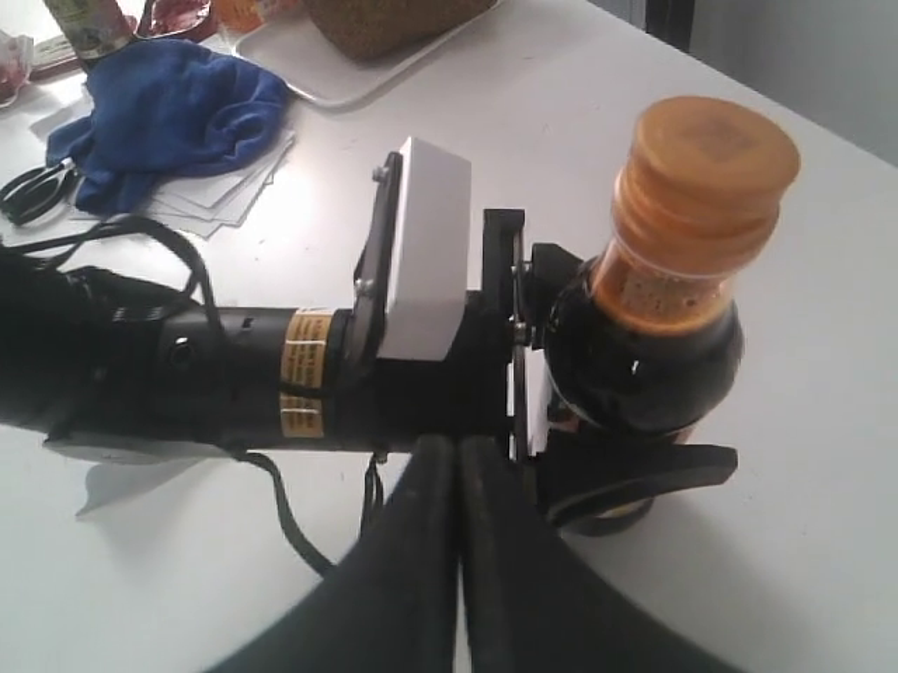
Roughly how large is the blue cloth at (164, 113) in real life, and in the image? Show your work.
True size ~ 20.1 cm
Edge pixels: (48, 160), (269, 72)
Size in pixels = sqrt((269 - 48)**2 + (160 - 72)**2) = 238 px
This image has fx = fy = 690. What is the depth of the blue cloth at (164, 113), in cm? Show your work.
Depth = focal length * true size / size in pixels = 690 * 20.1 / 238 = 58.3 cm
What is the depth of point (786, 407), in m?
0.381
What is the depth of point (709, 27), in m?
1.212
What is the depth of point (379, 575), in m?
0.075
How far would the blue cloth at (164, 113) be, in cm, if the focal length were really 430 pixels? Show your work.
Depth = focal length * true size / size in pixels = 430 * 20.1 / 238 = 36.3 cm
